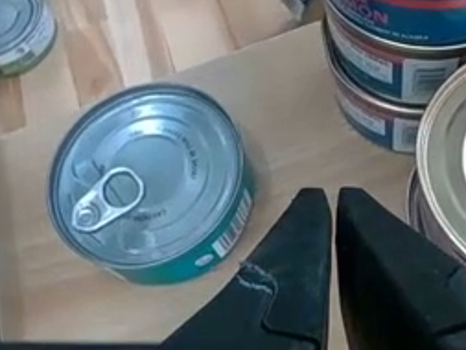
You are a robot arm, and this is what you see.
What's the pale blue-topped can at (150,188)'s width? Around 3.6 inches across.
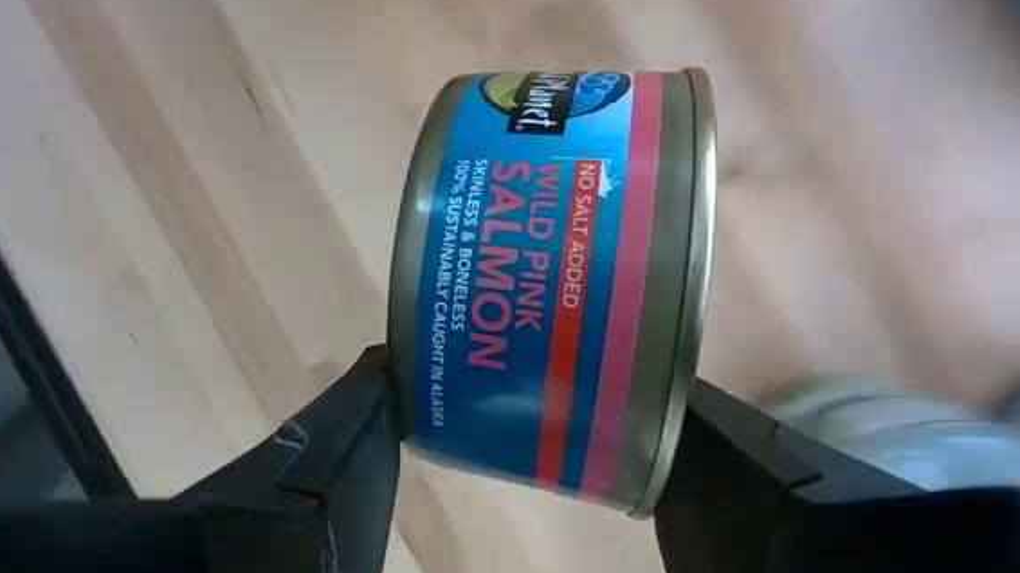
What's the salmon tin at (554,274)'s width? Around 1.8 inches across.
